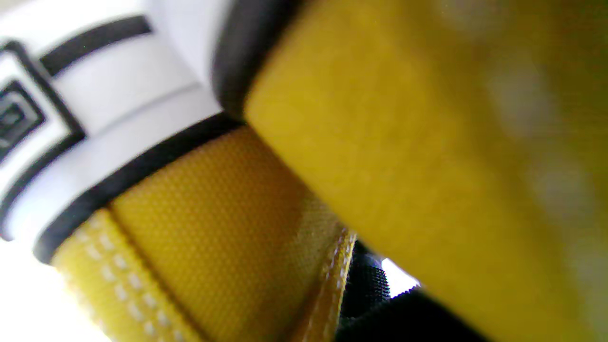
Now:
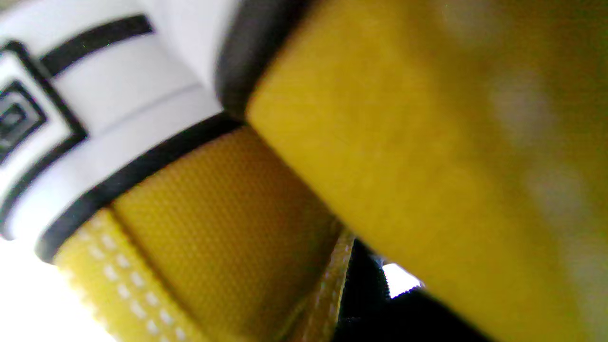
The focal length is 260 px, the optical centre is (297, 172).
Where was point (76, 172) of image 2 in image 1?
moved
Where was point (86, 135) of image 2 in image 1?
moved
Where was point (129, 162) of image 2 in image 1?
moved
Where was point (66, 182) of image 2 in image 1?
moved
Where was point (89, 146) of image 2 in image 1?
moved
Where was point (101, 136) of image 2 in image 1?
moved
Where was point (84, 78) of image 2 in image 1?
moved
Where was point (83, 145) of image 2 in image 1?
moved
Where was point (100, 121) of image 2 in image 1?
moved
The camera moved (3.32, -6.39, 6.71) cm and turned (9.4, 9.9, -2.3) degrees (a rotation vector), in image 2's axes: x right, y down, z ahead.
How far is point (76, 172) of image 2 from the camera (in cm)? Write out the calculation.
Match in image 1: it moved, so can't triangulate
Estimated depth ≈ 5.5 cm
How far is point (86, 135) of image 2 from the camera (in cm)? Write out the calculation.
Match in image 1: it moved, so can't triangulate
Estimated depth ≈ 5.5 cm
